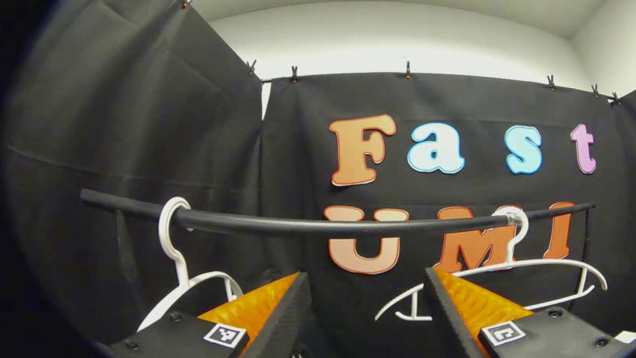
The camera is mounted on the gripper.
Is the point at [335, 322] in front of the rail near [336, 225], as seen from the camera? (yes/no) Answer: No.
Is the point at [360, 206] in front of the point at [481, 1], as seen from the camera? (yes/no) Answer: Yes.
Is the point at [193, 200] in front of the point at [309, 243], as seen from the camera? (yes/no) Answer: Yes.
What distance separates the point at [230, 19] from the camera? Answer: Roughly 195.2 cm from the viewpoint.
